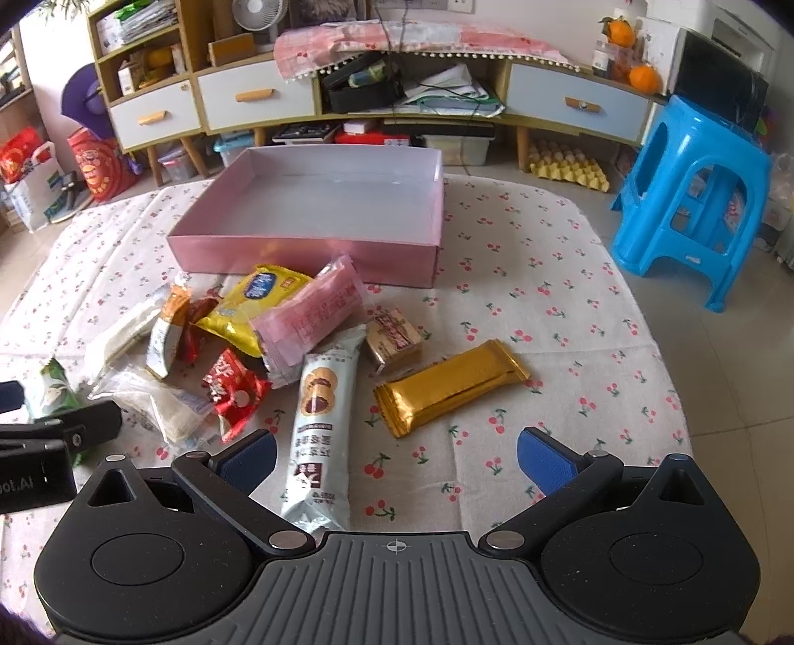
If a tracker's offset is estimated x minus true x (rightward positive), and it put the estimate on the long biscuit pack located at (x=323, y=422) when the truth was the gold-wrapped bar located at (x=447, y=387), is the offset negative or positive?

Negative.

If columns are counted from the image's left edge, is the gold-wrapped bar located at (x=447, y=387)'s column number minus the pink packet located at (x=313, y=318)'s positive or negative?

Positive.

